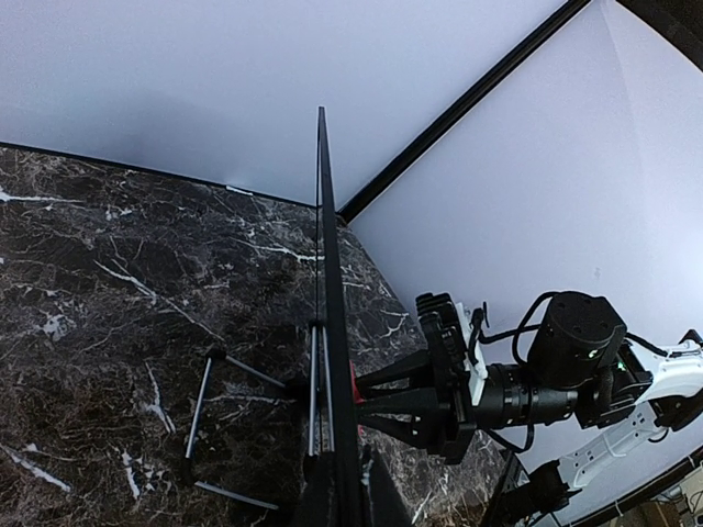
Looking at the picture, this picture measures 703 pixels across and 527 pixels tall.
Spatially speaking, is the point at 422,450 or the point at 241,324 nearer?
the point at 241,324

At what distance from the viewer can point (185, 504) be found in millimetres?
247

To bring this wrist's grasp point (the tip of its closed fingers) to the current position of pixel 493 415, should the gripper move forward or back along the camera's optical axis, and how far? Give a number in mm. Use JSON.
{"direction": "forward", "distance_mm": 182}

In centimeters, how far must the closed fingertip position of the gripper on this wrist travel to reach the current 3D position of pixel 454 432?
20.0

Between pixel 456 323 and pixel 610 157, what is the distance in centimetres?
71.9

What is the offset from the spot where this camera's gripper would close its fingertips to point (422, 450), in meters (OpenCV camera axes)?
(0.122, 0.232, 0.432)

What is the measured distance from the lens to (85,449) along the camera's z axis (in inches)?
8.58

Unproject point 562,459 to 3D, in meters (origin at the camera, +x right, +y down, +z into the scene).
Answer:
(0.371, 0.326, 0.498)

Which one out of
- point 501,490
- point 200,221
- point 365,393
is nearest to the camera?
point 365,393

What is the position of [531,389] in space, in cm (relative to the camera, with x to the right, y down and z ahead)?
(15.6, 10.2, 27.2)

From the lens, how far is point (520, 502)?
52.1 cm

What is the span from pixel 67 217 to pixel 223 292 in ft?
0.700

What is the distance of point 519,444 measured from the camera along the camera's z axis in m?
0.750

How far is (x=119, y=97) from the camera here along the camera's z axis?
0.407 m

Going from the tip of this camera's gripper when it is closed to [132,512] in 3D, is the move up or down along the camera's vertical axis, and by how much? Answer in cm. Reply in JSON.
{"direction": "down", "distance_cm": 13.3}

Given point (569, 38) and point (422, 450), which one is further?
point (569, 38)

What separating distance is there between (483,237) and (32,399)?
0.853 meters

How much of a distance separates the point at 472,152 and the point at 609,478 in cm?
84.3

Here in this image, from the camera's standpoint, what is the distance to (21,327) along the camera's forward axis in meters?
0.233

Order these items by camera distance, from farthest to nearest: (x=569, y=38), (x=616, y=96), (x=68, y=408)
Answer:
(x=569, y=38), (x=616, y=96), (x=68, y=408)

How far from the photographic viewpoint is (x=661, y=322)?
591 mm

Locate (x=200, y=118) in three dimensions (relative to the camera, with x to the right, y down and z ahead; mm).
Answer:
(-216, -225, 519)

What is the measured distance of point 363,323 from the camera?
0.663 m

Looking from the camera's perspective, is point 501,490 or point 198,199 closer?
point 198,199

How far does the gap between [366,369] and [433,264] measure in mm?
402

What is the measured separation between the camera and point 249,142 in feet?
2.044

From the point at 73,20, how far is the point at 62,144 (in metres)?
0.179
